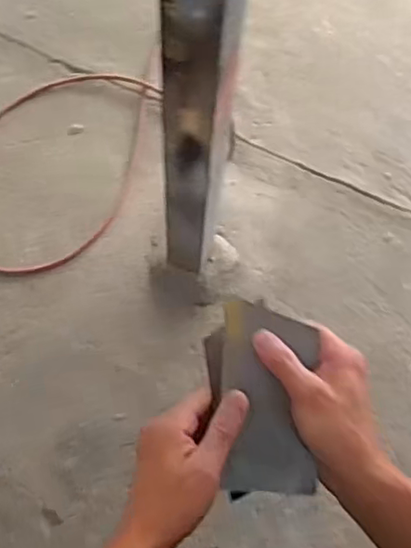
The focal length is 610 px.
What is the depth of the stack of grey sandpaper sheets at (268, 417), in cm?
45.2
